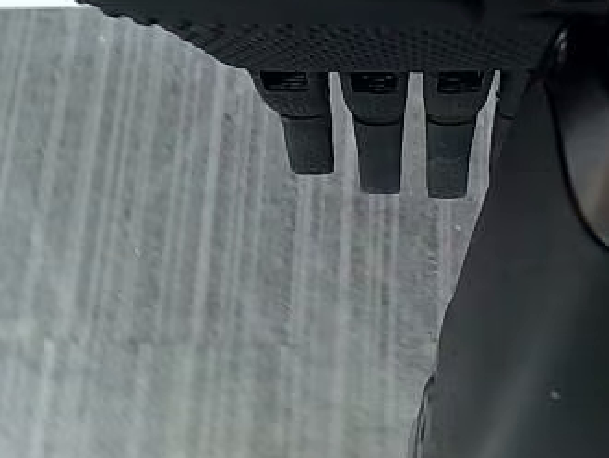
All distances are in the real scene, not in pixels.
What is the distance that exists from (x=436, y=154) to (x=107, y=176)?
1.921ft

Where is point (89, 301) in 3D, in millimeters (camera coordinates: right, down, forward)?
(-216, 73, 652)

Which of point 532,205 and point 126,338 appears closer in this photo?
point 532,205

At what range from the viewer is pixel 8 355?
66.4 centimetres

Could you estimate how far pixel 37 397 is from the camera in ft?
2.123

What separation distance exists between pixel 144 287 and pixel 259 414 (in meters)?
0.179

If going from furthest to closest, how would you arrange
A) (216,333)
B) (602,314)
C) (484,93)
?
(216,333), (484,93), (602,314)

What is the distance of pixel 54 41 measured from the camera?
0.727m

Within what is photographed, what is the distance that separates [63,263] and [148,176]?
12.4cm

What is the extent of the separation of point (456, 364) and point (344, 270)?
1.660 ft

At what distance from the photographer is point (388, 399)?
21.76 inches

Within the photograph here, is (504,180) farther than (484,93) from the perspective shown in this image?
No

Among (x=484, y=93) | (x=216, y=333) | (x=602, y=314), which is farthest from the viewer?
(x=216, y=333)

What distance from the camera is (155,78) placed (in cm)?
68.3

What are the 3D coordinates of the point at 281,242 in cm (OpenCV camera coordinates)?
(-2.2, 1.4, 60.9)

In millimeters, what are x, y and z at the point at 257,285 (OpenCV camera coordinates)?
(-45, 57, 608)

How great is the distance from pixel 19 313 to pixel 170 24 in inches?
26.36

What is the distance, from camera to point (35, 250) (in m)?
0.680

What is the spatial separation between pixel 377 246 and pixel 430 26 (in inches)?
20.74

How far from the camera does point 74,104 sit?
70.3 centimetres

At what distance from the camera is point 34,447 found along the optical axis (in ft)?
2.096

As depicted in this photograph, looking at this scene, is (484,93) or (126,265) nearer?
(484,93)

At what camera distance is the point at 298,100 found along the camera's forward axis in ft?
0.410
